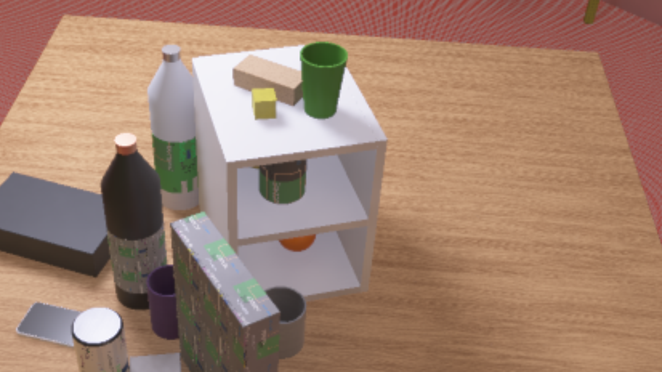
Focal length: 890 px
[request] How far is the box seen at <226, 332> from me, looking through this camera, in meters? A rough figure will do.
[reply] approx. 1.1m
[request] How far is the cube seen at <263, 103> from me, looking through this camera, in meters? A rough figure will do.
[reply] approx. 1.3m
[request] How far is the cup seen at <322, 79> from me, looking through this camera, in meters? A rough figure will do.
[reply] approx. 1.3m
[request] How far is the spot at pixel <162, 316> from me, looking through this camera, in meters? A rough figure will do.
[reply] approx. 1.3m
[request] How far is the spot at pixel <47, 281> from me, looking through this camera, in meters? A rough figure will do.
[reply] approx. 1.5m
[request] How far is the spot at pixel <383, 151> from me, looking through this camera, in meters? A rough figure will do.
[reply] approx. 1.3m
